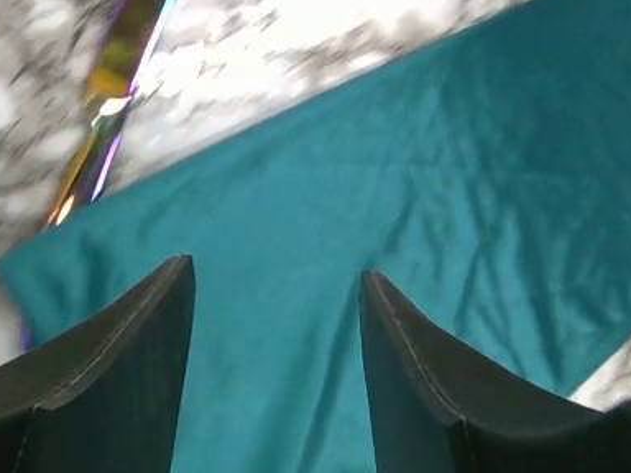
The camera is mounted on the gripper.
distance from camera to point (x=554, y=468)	4.6 centimeters
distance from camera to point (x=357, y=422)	32.5 centimeters
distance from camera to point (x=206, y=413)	27.9 centimeters
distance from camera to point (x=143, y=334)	10.5 centimeters
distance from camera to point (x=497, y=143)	36.9 centimeters
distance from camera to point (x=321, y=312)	30.9 centimeters
